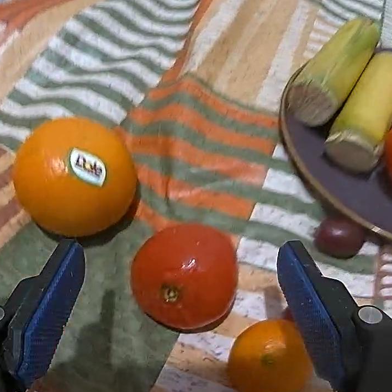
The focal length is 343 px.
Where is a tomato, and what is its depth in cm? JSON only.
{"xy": [184, 276], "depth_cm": 12.2}
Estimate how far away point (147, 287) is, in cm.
12.6
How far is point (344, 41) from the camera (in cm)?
20.9
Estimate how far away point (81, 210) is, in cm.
15.2
